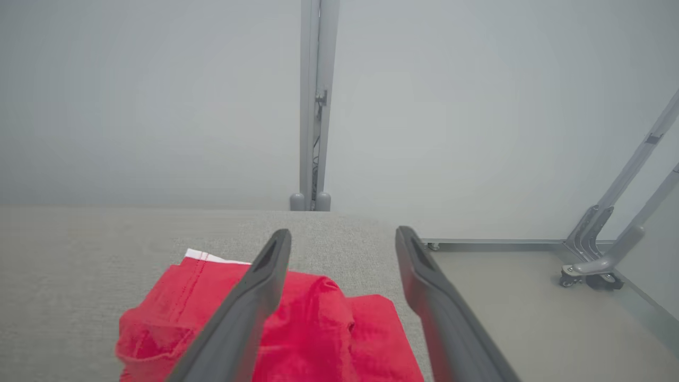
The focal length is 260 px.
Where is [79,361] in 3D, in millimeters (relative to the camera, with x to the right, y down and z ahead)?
(-210, 121, 201)

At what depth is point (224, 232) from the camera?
36.4 cm

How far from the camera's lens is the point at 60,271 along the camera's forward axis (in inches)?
10.73

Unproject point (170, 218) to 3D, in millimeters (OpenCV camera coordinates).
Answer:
(-250, 9, 385)

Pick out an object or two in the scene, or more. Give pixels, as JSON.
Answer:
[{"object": "garment", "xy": [312, 329]}, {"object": "grey upright post", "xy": [312, 105]}]

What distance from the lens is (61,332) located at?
0.218m

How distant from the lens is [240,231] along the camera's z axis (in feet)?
1.214

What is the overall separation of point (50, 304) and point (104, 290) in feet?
0.145

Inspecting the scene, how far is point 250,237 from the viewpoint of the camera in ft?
1.184

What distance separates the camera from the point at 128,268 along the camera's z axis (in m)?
0.287

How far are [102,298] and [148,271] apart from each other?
46 mm

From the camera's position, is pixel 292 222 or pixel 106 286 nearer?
pixel 106 286

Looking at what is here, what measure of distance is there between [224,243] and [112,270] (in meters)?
0.119

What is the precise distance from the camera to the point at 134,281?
0.273 meters

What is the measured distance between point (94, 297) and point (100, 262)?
58mm

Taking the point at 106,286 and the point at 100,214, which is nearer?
the point at 106,286

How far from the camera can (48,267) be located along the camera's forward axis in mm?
276
